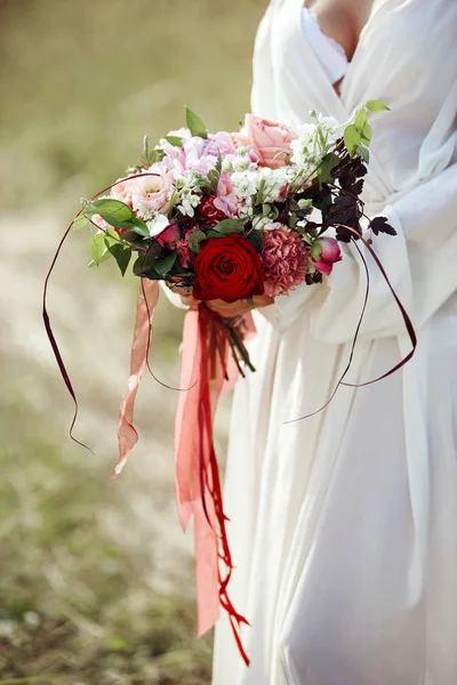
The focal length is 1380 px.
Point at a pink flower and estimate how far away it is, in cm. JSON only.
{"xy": [283, 260], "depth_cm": 143.2}
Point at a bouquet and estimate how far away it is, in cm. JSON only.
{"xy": [223, 256], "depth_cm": 141.7}
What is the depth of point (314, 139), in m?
1.431
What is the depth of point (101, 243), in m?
1.436
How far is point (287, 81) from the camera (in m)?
1.606
